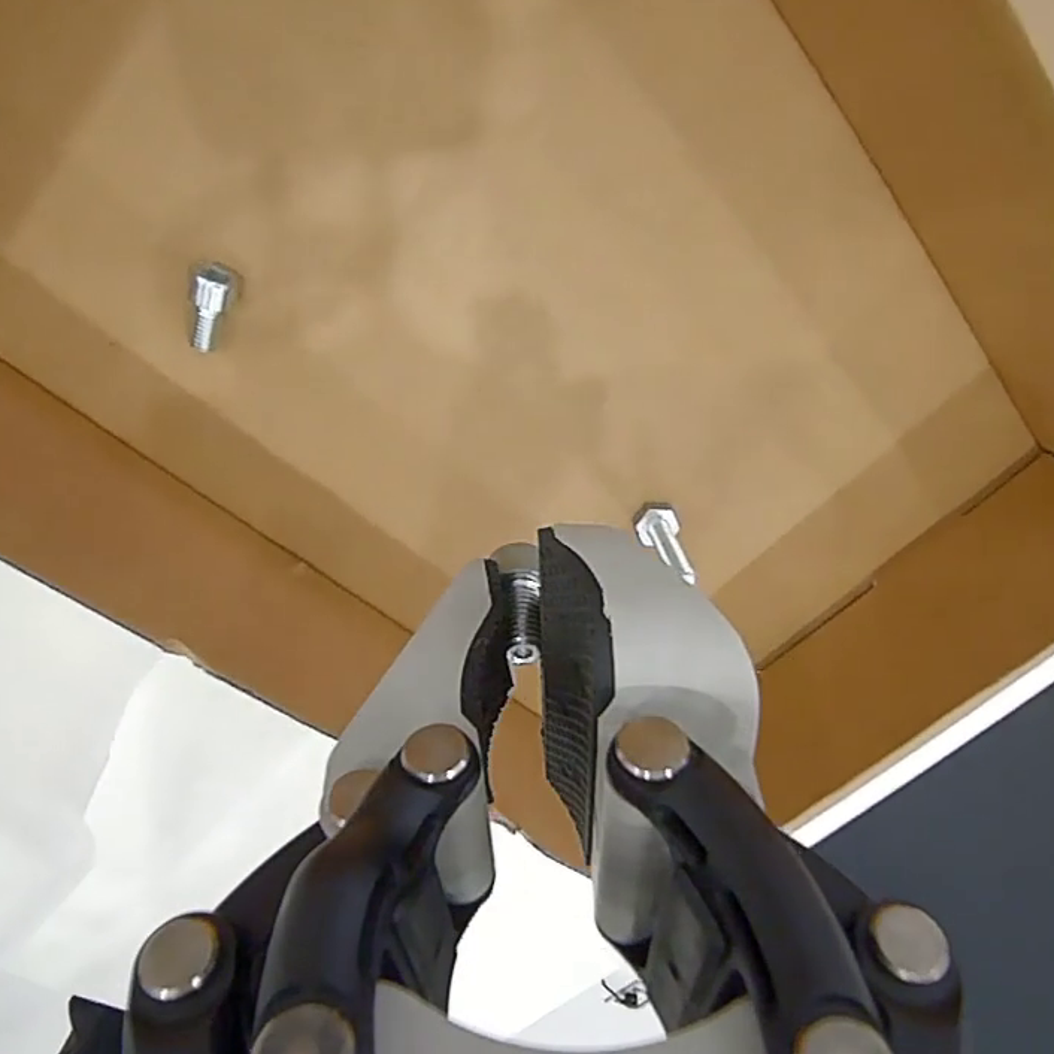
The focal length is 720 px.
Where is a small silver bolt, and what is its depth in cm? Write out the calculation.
Position in the image: (211, 288)
Edge pixels: (208, 352), (217, 262)
Apparent span = √((217 - 208)² + (352 - 262)²) = 90 px
Actual span ≈ 2.3 cm
Distance from the camera = focal length × actual span / apparent span = 720 × 2.3 / 90 = 18.4 cm
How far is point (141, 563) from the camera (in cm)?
17.9
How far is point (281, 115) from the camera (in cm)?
16.8
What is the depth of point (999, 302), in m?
0.196
